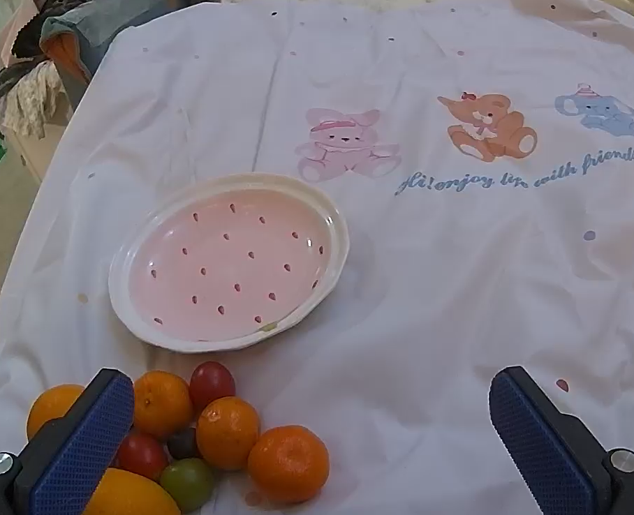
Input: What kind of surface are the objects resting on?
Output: They are resting on a surface covered with a white, slightly wrinkled cloth.
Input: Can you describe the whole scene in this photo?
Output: A pink oval dish with a pale rim and small red marks sits empty on a white cloth printed with cartoon animals. Orange, red, green and dark fruits are grouped at the lower left. Two dark blue gripper fingers reach in from the lower edges, and some bunched fabric is visible at the upper left.
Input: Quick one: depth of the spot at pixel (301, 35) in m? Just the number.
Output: 0.654
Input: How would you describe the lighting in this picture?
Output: Dim and soft
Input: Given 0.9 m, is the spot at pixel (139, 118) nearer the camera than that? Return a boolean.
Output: true
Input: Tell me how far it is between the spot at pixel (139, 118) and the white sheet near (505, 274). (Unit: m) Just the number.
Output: 0.474
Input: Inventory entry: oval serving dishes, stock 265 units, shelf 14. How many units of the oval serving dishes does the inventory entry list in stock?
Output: 265 units
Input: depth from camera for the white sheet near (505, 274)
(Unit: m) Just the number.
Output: 0.294
